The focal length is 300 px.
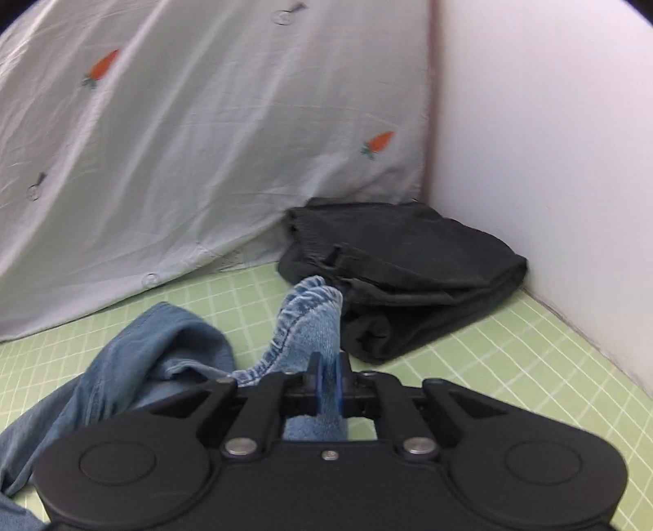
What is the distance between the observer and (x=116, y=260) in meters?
0.427

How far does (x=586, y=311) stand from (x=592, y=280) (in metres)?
0.048

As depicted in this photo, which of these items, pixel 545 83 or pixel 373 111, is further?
pixel 373 111

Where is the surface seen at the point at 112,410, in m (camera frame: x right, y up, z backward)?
(-0.197, -0.112, -0.198)

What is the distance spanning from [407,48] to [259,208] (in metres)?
0.374

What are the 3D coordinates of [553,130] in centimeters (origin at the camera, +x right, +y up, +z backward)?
(30.4, 21.1, -29.9)

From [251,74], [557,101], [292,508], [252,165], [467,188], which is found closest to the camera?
[292,508]

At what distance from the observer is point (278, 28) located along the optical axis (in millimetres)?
320

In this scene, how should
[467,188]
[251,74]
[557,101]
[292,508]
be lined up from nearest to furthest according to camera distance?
[292,508]
[557,101]
[251,74]
[467,188]

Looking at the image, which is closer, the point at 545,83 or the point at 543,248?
the point at 545,83

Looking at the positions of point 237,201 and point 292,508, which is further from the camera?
point 237,201

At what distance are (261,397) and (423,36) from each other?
57.0cm

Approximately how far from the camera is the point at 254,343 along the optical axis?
0.346 metres

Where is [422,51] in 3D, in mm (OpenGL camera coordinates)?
(153, 399, -393)

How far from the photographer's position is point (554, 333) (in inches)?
13.16

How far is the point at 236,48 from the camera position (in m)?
0.324

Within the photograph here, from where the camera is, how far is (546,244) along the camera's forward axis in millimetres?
369

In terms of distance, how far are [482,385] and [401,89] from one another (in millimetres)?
456

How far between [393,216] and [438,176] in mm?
193

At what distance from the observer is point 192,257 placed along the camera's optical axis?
463 mm

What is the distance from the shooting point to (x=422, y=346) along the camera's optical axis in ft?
1.104

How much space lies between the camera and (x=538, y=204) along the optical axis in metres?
0.365
